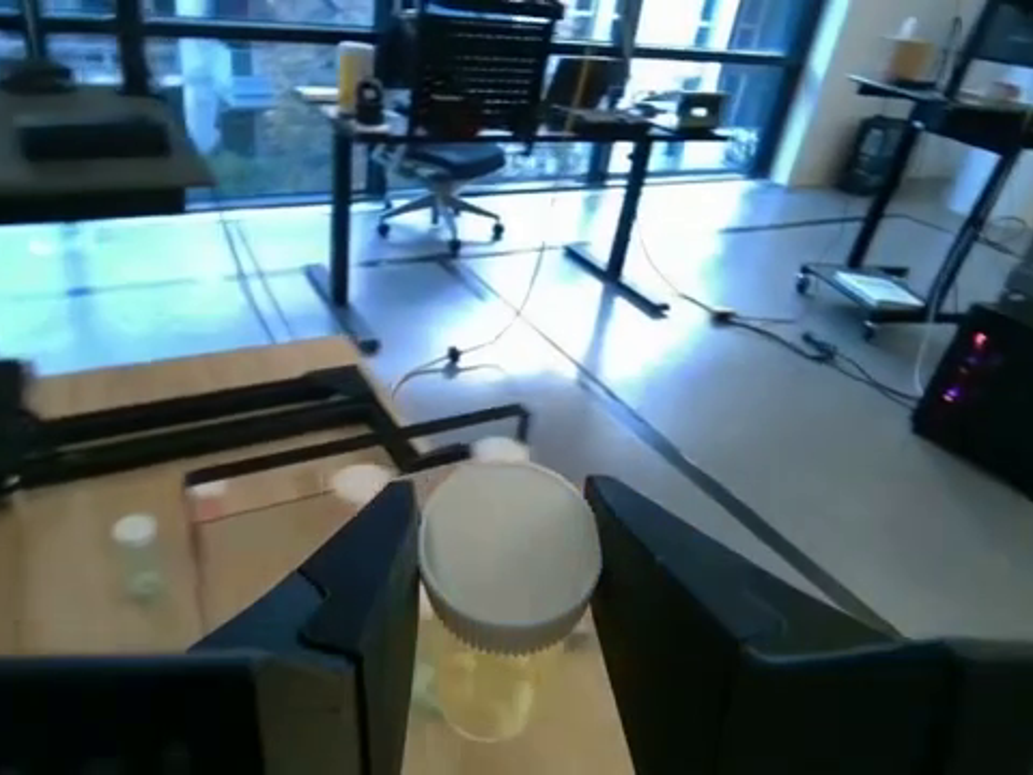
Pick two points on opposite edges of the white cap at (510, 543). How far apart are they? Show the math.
Actual span: about 2.6 cm
Endpoints: (510, 463), (510, 653)
Span in the image = 653 - 463 = 190 px
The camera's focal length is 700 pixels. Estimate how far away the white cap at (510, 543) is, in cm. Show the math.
Distance from the camera = focal length * actual span / span in the image = 700 * 2.6 / 190 = 9.6 cm
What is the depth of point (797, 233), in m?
4.232
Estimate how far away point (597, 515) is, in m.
0.094
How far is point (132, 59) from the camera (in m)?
1.228
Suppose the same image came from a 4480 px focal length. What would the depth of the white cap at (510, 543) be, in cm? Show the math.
Distance from the camera = focal length * actual span / span in the image = 4480 * 2.6 / 190 = 61.3 cm
